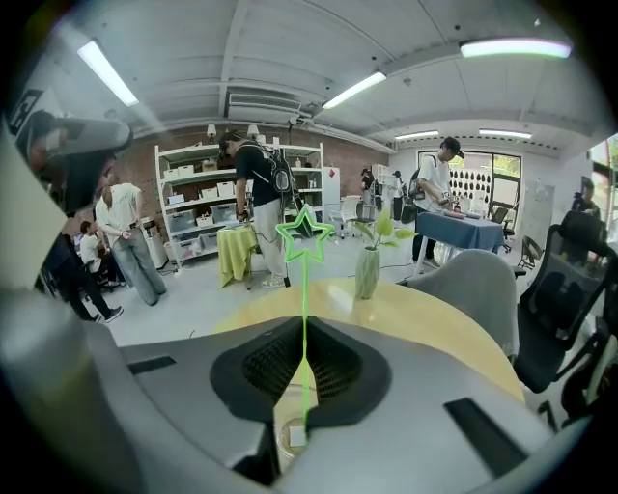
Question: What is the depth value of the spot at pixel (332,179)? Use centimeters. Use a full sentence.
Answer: The spot at pixel (332,179) appears at a camera distance of 330.6 centimeters.

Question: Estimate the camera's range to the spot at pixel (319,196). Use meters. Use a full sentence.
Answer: Seen from the camera, the spot at pixel (319,196) lies at a depth of 3.335 meters.

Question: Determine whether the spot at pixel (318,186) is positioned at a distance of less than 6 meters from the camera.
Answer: yes

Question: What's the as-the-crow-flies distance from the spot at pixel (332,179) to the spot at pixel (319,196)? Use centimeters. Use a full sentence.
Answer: Measured in 3D, the distance from the spot at pixel (332,179) to the spot at pixel (319,196) is 52.8 centimeters.

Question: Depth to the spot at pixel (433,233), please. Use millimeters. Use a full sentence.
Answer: In camera coordinates, the spot at pixel (433,233) has a depth of 1231 millimeters.

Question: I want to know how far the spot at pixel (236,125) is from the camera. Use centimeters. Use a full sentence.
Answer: Looking through the camera, the spot at pixel (236,125) is about 247.0 centimeters away.

